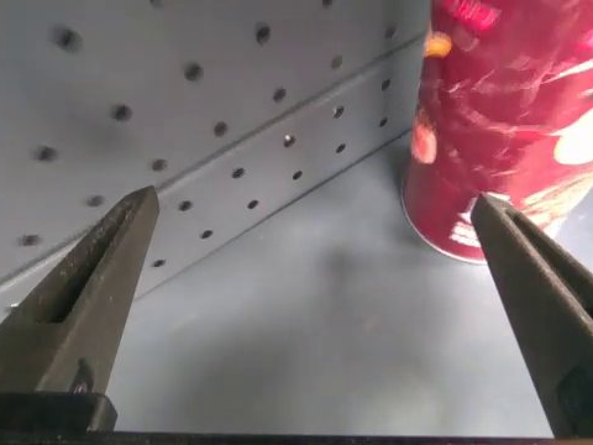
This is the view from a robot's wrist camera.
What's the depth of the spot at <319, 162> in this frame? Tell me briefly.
Along the camera's viewing axis, the spot at <319, 162> is 184 mm out.

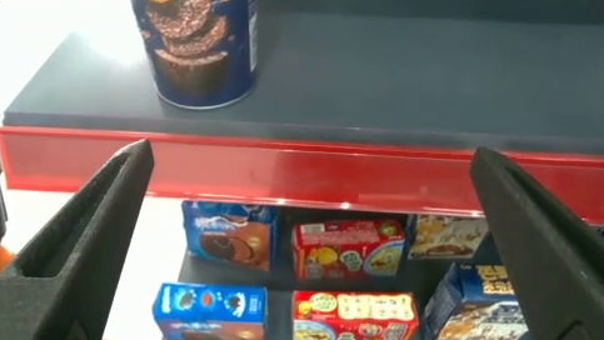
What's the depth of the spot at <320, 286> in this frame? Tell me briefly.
Along the camera's viewing axis, the spot at <320, 286> is 590 mm out.

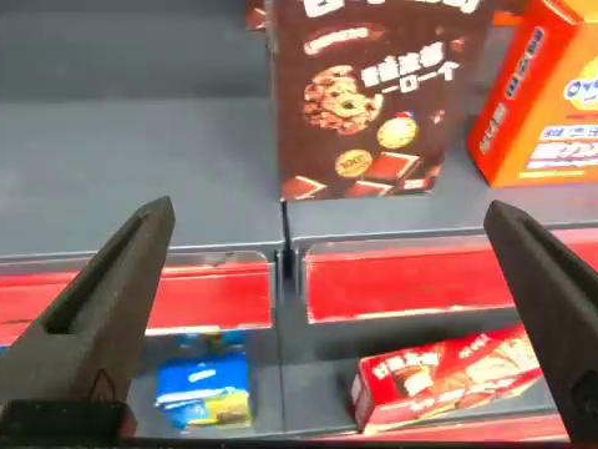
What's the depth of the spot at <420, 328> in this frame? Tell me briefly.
Along the camera's viewing axis, the spot at <420, 328> is 612 mm out.

